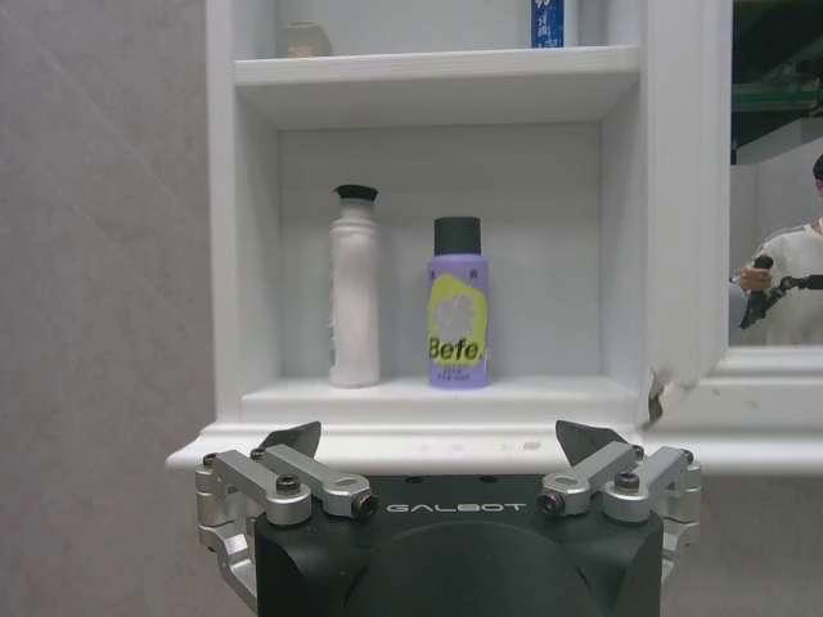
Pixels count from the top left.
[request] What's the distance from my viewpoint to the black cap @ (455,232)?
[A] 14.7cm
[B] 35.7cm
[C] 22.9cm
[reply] B
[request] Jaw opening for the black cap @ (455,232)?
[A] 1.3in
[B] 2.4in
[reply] A
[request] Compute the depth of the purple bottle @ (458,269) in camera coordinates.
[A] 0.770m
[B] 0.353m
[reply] B
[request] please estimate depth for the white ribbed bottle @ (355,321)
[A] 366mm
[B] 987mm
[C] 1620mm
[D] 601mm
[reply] A
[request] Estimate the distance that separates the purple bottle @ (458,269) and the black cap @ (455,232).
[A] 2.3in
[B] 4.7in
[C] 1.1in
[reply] C
